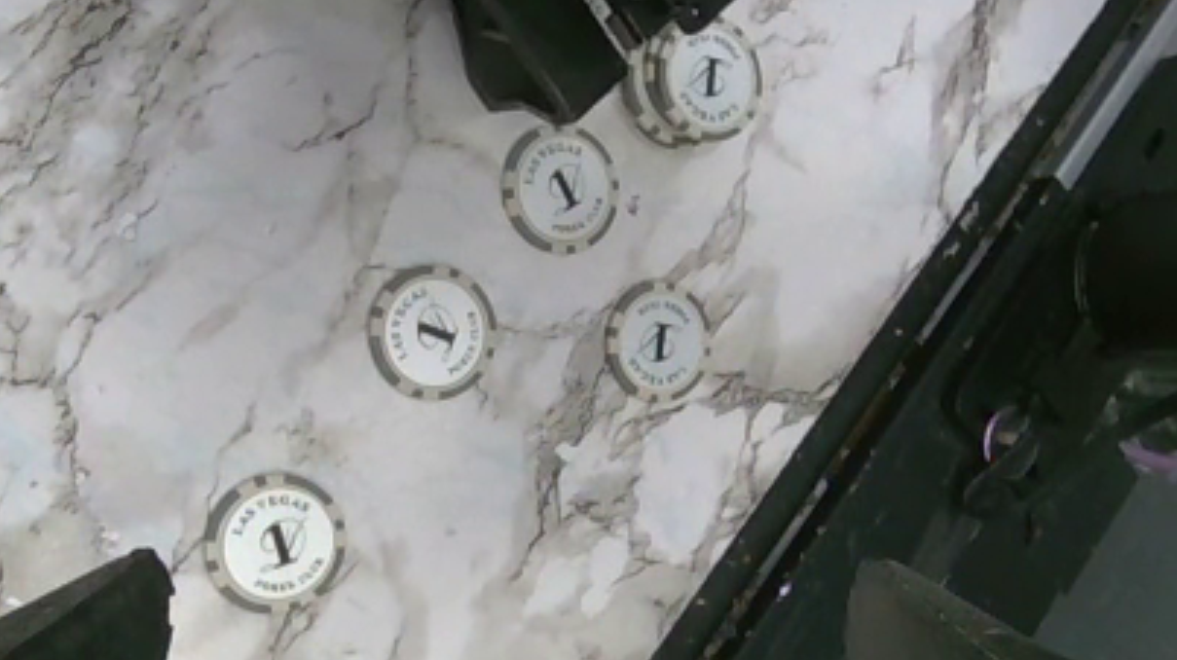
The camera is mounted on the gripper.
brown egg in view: false
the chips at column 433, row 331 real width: 0.037 meters
